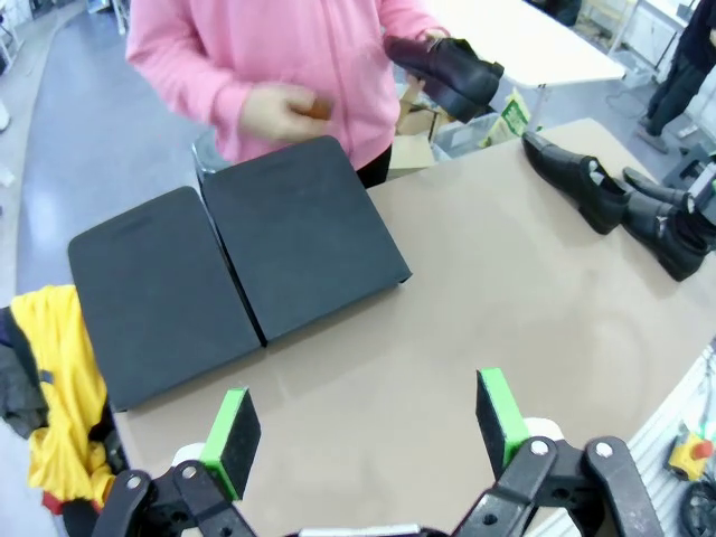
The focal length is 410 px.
* **the stand seen at <302, 229> camera depth:** 543 mm
* **the surface at <518, 170> camera range:** 760 mm
* **the yellow cloth seen at <56, 369> depth from viewpoint:** 674 mm
* **further back: the surface at <71, 49> or the surface at <510, 382>:** the surface at <71, 49>
* **the yellow cloth seen at <56, 369> distance from the stand seen at <302, 229>:** 637 mm
* **camera range to the surface at <496, 331>:** 581 mm
* **line length the surface at <510, 382> to the surface at <71, 49>:** 4525 mm
